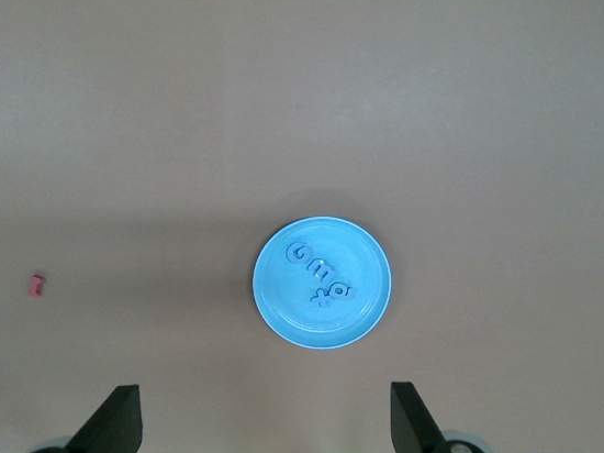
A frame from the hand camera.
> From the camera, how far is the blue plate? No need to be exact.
I'd say 25 inches.
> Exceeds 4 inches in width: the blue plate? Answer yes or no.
Yes.
